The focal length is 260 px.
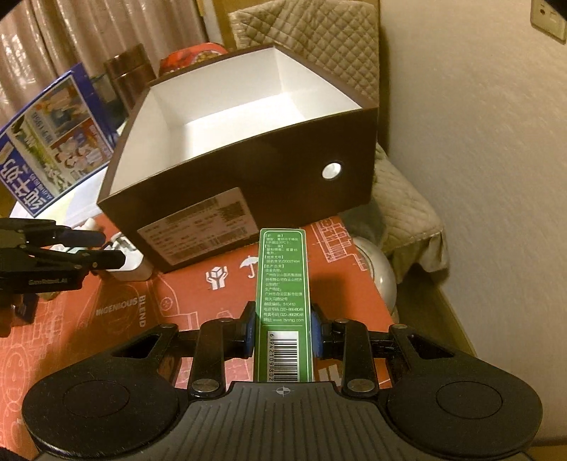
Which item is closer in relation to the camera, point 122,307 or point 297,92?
point 122,307

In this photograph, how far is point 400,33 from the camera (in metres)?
0.538

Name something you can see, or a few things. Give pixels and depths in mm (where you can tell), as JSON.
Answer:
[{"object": "blue picture box", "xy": [53, 142]}, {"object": "green-and-white carton", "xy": [284, 301], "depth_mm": 131}, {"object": "wall", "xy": [478, 142], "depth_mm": 487}]

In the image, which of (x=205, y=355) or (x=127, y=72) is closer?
(x=205, y=355)

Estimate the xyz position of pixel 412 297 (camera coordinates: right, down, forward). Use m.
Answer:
(0.486, 0.193, 0.892)

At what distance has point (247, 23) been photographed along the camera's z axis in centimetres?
48.3

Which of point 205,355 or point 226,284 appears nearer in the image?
point 205,355

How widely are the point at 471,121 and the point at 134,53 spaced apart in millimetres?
819

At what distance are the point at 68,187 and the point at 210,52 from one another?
0.432 metres

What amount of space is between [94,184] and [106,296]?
0.285 m

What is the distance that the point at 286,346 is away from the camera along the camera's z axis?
116 mm

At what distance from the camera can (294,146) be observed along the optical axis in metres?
0.195

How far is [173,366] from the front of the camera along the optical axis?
0.074m

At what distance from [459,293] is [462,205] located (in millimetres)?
318

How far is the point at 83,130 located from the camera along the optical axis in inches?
14.30

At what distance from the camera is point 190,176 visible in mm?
187

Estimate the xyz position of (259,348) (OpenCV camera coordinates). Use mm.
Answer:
(-10, 47, 115)

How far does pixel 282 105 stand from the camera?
0.441 m
